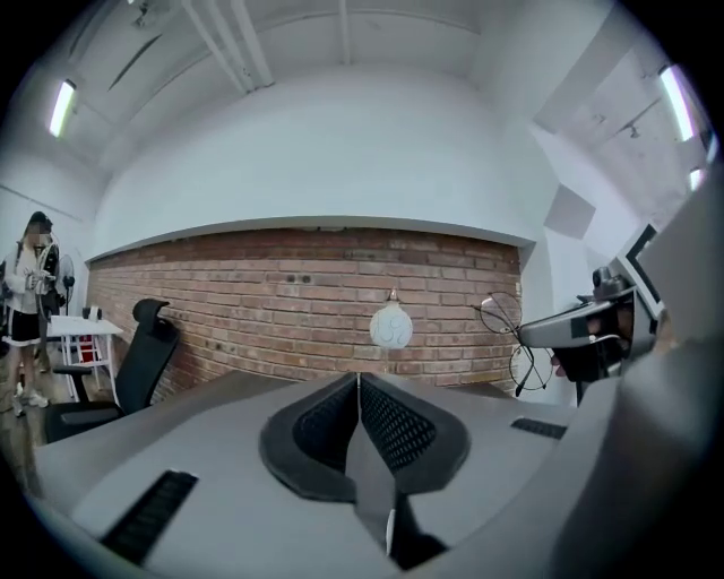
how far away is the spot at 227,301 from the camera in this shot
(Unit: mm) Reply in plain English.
Somewhere near 721 mm.

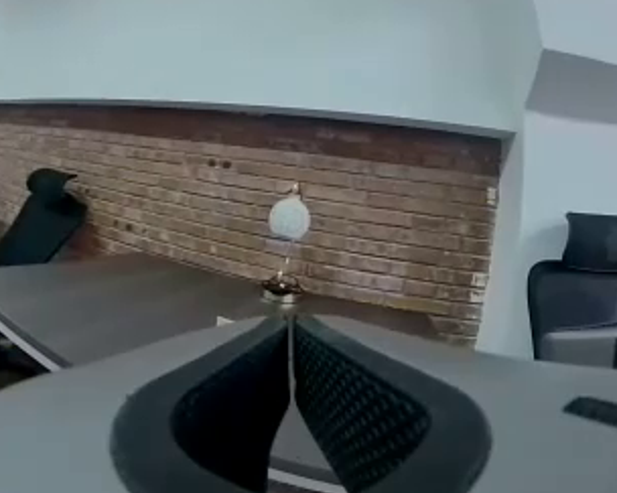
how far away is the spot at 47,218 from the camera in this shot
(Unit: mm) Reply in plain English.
Somewhere near 1224 mm.

